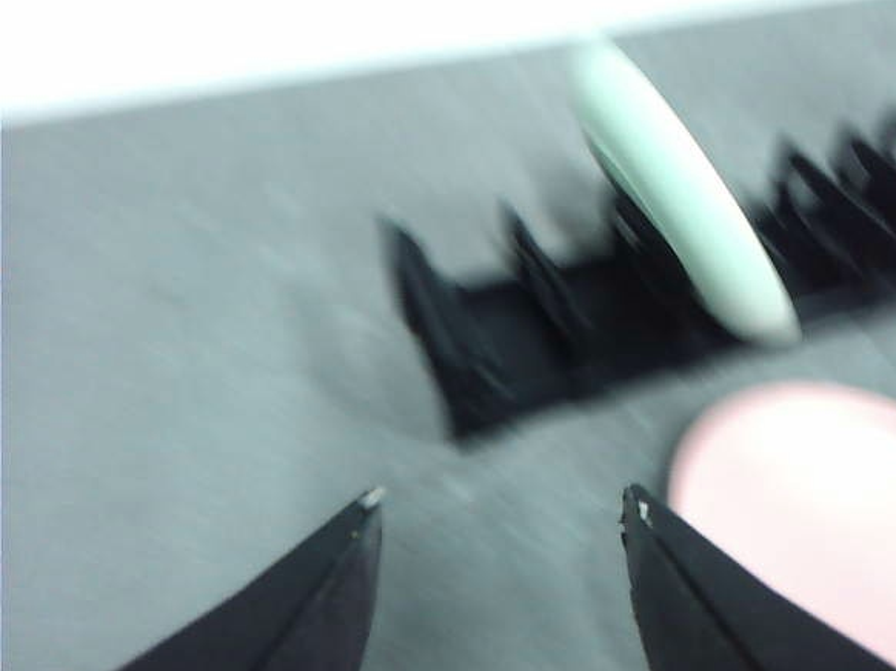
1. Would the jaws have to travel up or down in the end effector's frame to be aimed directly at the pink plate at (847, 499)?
You'd move down.
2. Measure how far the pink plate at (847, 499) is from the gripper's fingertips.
Something like 331 mm.
